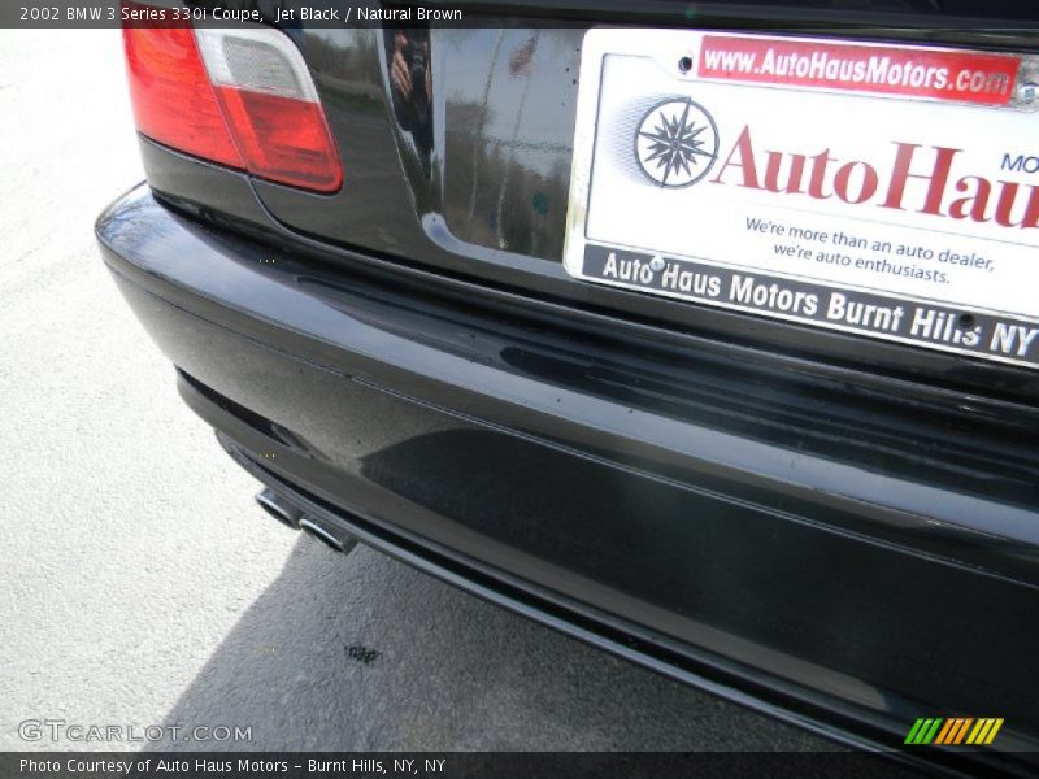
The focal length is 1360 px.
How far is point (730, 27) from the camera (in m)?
1.349
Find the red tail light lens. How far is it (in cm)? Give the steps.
Pixel: (233, 101)
Edge pixels: (124, 39), (339, 164)
Size in pixels = √((339 - 124)² + (164 - 39)²) = 249 px
Real size ≈ 30.3 cm
Distance from the camera = focal length · real size / size in pixels = 1360 · 30.3 / 249 = 165.5 cm
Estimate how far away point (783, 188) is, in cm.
137.2
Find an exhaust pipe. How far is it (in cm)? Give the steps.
Pixel: (303, 521)
Edge pixels: (256, 495), (352, 548)
Size in pixels = √((352 - 256)² + (548 - 495)²) = 110 px
Real size ≈ 15.3 cm
Distance from the camera = focal length · real size / size in pixels = 1360 · 15.3 / 110 = 189.2 cm
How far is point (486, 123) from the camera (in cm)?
150.1
